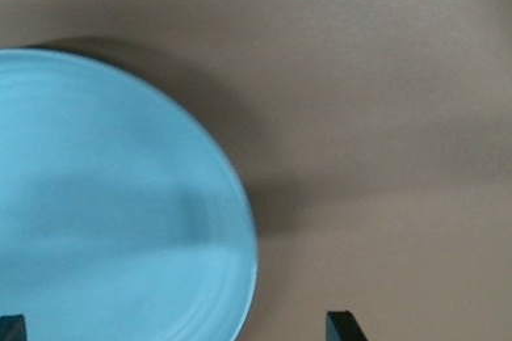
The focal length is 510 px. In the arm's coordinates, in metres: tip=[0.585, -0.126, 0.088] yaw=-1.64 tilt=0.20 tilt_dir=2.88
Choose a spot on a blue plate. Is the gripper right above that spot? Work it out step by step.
Blue plate: at (40, 238)
Going straight down, the gripper lands at: (195, 201)
Error right in the picture ≈ -0.080 m
Error up in the picture ≈ -0.023 m
Picture right, in the arm's axes = (cos(yaw), sin(yaw)) = (cos(-1.64), sin(-1.64)) = (-0.069, -0.998)
Picture up, in the arm's axes = (-sin(yaw), cos(yaw)) = (0.998, -0.069)
Move = error right · picture right + error up · picture up = -0.080 · (-0.069, -0.998) + (-0.023) · (0.998, -0.069) = (-0.017, 0.081) m
Target = tip + move = (0.585, -0.126) + (-0.017, 0.081) = (0.568, -0.045) m
Distance to move = √((-0.017)² + 0.081²) = 0.083 m
Lined up (within 0.02 m)? 0.083 ≥ 0.02, so no
